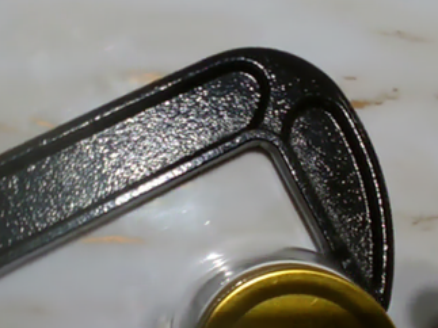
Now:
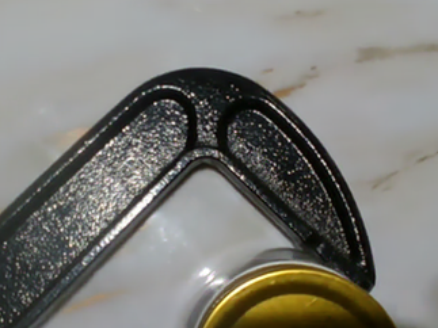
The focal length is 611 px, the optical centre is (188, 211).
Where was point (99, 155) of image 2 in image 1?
[164, 104]
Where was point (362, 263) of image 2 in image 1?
[380, 291]
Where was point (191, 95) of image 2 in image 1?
[271, 77]
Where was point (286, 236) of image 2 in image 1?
[314, 240]
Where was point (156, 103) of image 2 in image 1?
[235, 73]
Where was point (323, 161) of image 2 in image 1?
[375, 182]
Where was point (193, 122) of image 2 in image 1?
[264, 103]
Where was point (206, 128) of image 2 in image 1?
[275, 113]
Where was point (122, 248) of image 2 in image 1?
[157, 200]
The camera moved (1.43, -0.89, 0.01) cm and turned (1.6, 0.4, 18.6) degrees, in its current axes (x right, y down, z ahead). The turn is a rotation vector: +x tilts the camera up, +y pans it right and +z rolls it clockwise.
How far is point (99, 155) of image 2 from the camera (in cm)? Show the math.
In image 1: (164, 104)
Lens distortion: small
With the camera's turn undone = (164, 104) rotated by (-1.6, -0.4, -18.6) degrees = (130, 135)
Shift in x = 130 - 99 = 31 px
Pixels from centre = 130 - 188 = -58 px
Depth = (focal length × move right - pixels from centre × move ahead) / shift = (611 × 1.43 - (-58) × 0.01) / 31 = (873.73 - (-0.58)) / 31 = 874.31 / 31 = 28.2 cm
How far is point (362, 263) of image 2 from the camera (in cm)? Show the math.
In image 1: (380, 291)
Lens distortion: small
With the camera's turn undone = (380, 291) rotated by (-1.6, -0.4, -18.6) degrees = (394, 243)
Shift in x = 394 - 362 = 32 px
Pixels from centre = 394 - 188 = 206 px
Depth = (focal length × move right - pixels from centre × move ahead) / shift = (611 × 1.43 - 206 × 0.01) / 32 = (873.73 - 2.06) / 32 = 871.67 / 32 = 27.2 cm
